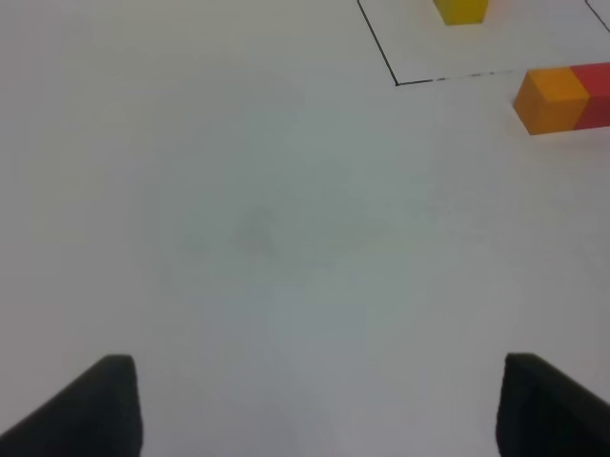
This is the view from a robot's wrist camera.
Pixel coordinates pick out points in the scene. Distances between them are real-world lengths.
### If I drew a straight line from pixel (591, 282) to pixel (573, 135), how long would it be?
Looks like 14.4 cm.

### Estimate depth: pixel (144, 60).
Pixel (144, 60) sits about 54.8 cm away.

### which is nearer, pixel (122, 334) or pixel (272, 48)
That's pixel (122, 334).

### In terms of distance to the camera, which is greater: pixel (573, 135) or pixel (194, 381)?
I'd go with pixel (573, 135).

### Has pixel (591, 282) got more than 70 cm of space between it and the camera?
No

